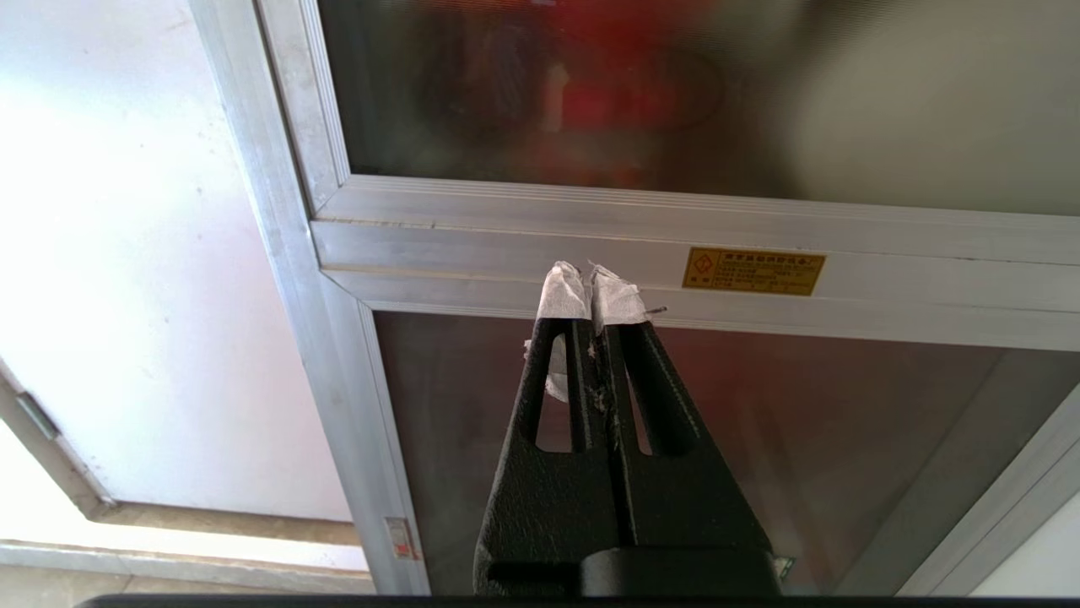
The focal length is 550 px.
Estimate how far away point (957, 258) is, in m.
0.352
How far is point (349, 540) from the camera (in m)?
1.036
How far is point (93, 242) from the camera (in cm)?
67.7
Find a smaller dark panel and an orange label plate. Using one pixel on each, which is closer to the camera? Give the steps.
Smaller dark panel: pixel (759, 421), depth ≈ 46.5 cm
Orange label plate: pixel (754, 271), depth ≈ 36.9 cm
Compare the depths: 36.9 < 46.5
Closer to the camera: orange label plate
